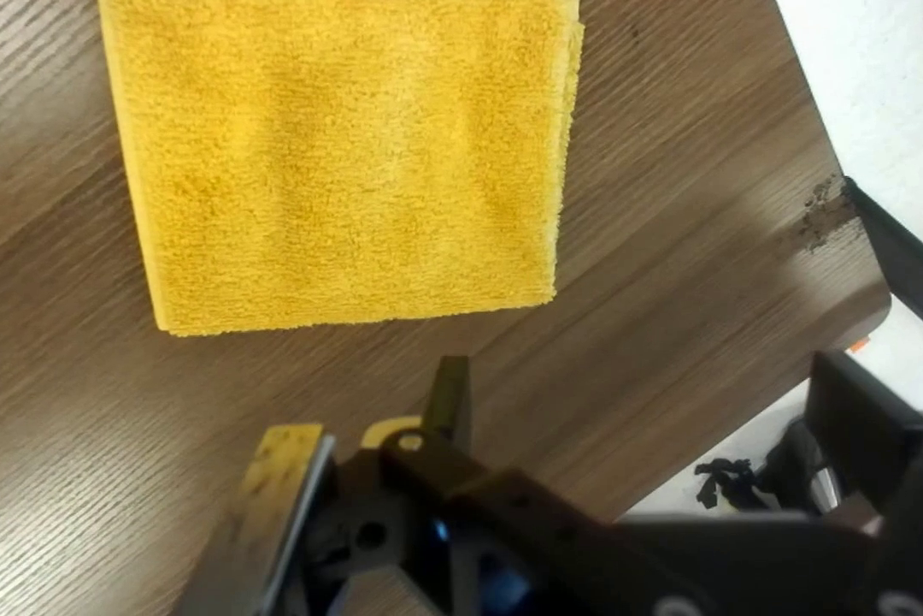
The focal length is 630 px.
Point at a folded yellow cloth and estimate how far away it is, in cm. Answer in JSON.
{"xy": [347, 162], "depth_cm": 27.3}
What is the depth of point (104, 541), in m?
0.33
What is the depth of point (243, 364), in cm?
30.7
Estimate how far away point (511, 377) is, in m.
0.35
